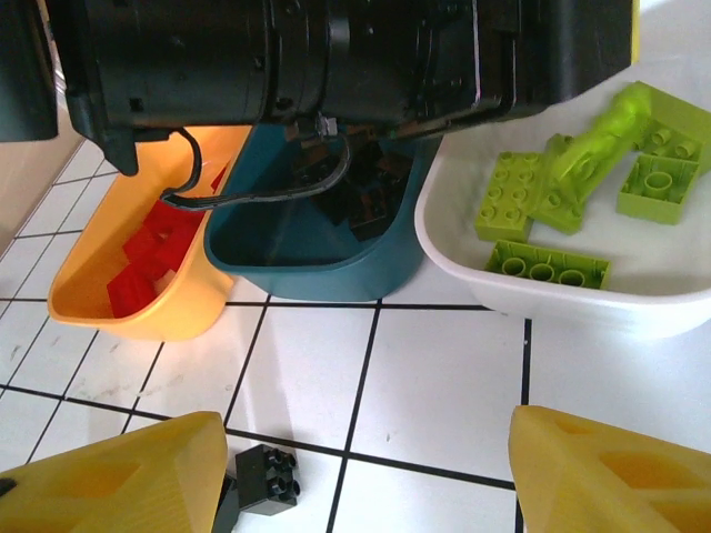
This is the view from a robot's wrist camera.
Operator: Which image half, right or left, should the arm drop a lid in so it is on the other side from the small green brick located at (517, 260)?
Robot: left
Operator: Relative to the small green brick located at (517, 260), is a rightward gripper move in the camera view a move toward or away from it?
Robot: toward
